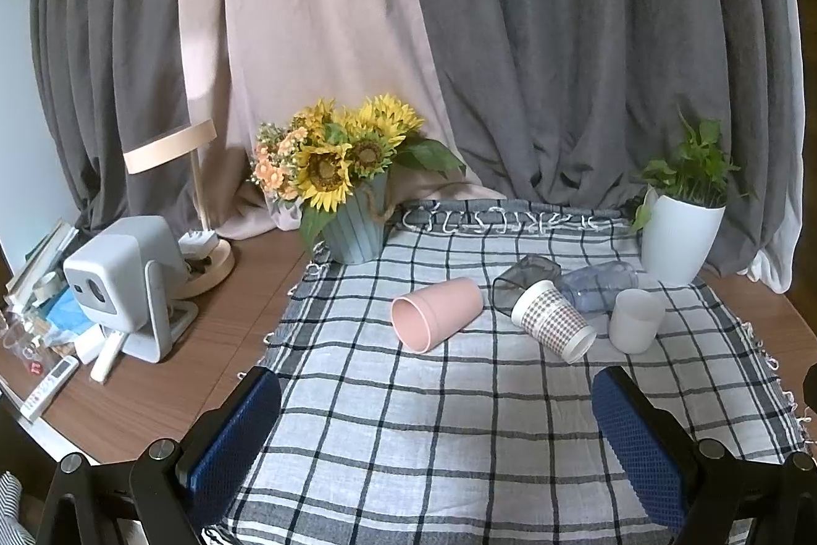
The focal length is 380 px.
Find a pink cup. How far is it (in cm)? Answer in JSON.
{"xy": [428, 314], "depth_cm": 42.4}
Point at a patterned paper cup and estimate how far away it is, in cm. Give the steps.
Pixel: (541, 311)
Endpoints: (540, 342), (569, 302)
Span in the image = sqrt((569 - 540)^2 + (342 - 302)^2) = 49 px
True span ≈ 5.9 cm
Distance = focal length * true span / span in the image = 380 * 5.9 / 49 = 45.8 cm
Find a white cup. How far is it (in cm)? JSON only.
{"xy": [637, 317], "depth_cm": 40.2}
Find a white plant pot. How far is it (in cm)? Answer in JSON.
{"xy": [678, 233], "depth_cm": 48.8}
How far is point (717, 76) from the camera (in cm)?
43.7
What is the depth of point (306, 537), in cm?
26.0
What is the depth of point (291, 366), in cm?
44.2
